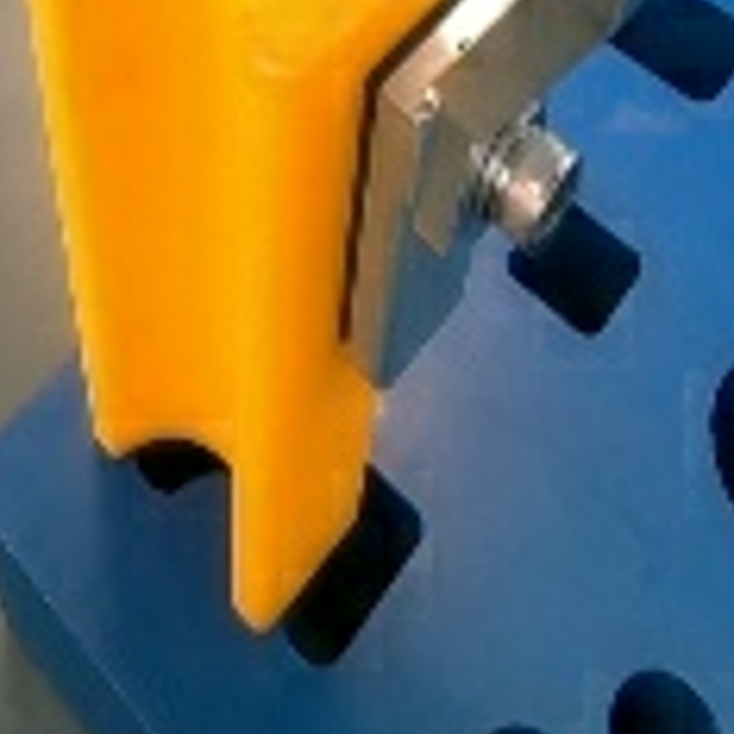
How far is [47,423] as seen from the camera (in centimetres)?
19.1

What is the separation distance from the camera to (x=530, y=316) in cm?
21.5

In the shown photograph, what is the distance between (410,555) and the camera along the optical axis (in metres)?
0.20

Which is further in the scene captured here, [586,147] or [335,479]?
[586,147]

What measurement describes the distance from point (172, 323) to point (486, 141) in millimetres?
77

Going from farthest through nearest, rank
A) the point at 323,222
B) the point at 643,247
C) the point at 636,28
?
the point at 636,28 > the point at 643,247 > the point at 323,222

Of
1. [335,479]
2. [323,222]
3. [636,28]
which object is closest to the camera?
[323,222]

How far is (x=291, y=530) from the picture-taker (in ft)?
0.53

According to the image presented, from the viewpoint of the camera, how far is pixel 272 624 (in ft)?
0.58

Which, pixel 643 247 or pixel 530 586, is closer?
pixel 530 586

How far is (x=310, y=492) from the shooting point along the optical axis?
6.33 inches

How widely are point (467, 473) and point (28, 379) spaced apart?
0.407ft

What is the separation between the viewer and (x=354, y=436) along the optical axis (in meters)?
0.16

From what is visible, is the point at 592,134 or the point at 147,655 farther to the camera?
the point at 592,134

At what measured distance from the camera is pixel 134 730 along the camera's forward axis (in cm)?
17.4

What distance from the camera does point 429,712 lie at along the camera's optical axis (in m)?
0.17

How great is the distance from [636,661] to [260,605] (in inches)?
2.66

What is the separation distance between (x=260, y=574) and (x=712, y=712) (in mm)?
81

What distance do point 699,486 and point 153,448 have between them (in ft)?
0.35

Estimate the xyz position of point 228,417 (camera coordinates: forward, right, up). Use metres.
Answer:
(0.181, -0.026, -0.007)

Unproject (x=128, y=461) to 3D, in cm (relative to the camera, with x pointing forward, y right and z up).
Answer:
(18.9, -4.7, -1.4)

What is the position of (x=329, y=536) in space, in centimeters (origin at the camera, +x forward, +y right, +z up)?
(17.6, -0.7, -2.3)
